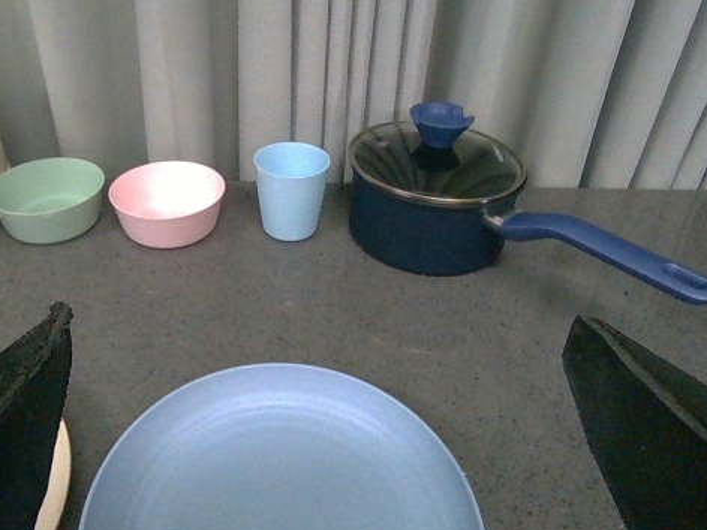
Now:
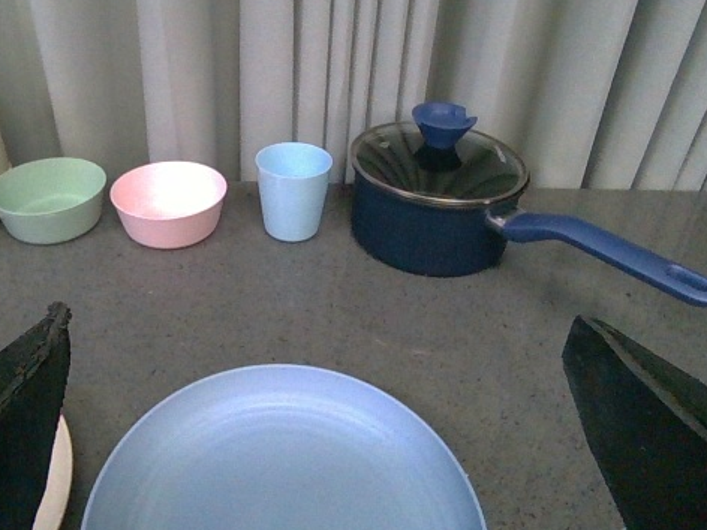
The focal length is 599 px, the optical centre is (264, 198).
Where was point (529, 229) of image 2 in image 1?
[527, 228]
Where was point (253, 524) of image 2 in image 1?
[251, 523]
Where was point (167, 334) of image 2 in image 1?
[165, 334]
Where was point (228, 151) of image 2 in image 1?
[226, 151]
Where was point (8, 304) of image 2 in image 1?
[6, 304]
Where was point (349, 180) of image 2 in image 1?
[348, 179]
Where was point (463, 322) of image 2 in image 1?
[461, 321]
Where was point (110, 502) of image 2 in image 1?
[107, 500]
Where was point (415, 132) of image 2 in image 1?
[413, 132]
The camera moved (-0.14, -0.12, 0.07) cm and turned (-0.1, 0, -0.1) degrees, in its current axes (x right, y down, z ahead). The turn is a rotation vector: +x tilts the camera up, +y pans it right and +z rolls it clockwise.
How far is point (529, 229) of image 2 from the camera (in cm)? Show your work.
Match in image 1: (527, 228)
Lens distortion: small
Without the rotation = (527, 228) rotated by (0.1, 0, 0.1) degrees = (527, 227)
Shift in x = 527 - 529 = -2 px, too small to triangulate
Depth ~ 49.4 cm
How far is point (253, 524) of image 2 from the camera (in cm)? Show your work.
Match in image 1: (251, 523)
Lens distortion: small
Without the rotation = (251, 523) rotated by (0.1, 0, 0.1) degrees = (250, 522)
Shift in x = 250 - 253 = -3 px, too small to triangulate
Depth ~ 35.0 cm
